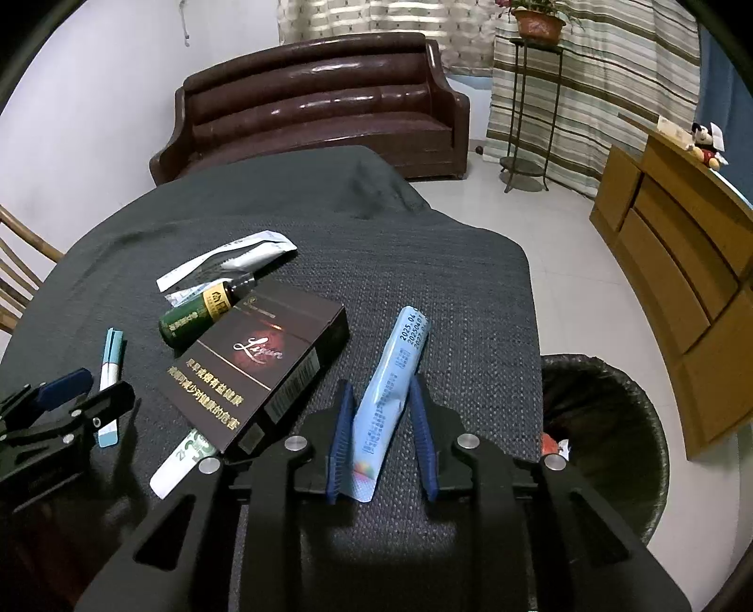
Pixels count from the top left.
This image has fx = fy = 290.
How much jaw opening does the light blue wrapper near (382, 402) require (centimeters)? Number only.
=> 1.6
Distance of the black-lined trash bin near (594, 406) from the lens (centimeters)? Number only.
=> 23.4
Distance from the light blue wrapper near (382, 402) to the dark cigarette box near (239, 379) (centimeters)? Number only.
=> 5.7
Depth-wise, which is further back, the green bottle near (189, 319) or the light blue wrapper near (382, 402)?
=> green bottle
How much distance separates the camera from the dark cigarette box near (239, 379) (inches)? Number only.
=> 4.0
